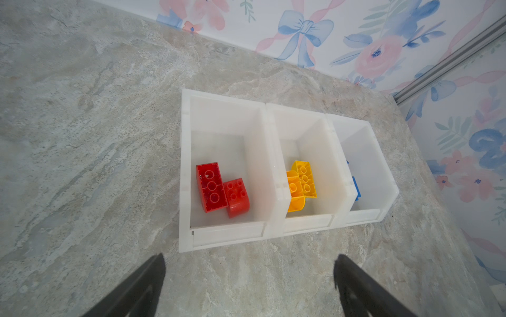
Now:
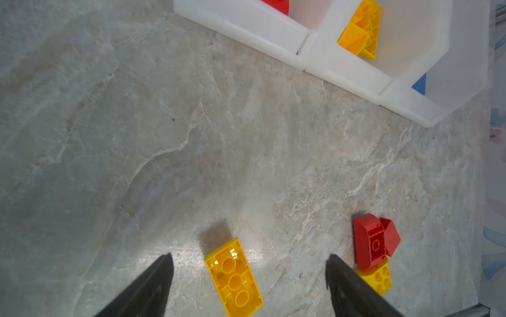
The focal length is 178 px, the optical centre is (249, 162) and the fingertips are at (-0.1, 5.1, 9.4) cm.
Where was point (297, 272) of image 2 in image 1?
out of view
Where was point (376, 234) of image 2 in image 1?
out of view
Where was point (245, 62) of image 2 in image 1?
[231, 243]
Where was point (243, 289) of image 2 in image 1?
out of view
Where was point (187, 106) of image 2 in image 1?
[198, 301]
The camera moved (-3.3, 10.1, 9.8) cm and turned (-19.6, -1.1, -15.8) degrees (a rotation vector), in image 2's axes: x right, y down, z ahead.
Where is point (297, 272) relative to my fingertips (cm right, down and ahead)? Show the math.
Match in image 1: out of view, so can't triangulate
Estimated depth ≈ 20.4 cm
Right of the camera ≈ 5.6 cm
Down from the camera ≈ 11.8 cm
From the fingertips = (right, down, depth) − fingertips = (5.6, 11.8, 20.4) − (-0.1, 5.1, 9.4) = (5.7, 6.7, 11.0) cm
If I closed now, would that point be between the fingertips? no
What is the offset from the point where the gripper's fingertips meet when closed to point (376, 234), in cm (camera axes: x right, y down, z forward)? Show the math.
Match in image 1: out of view, so can't triangulate
Estimated depth ≈ 22.8 cm
Right of the camera ≈ 16.5 cm
Down from the camera ≈ 8.7 cm
From the fingertips = (right, down, depth) − fingertips = (16.5, 8.7, 22.8) − (-0.1, 5.1, 9.4) = (16.6, 3.6, 13.4) cm
If I closed now, would that point be between the fingertips? no
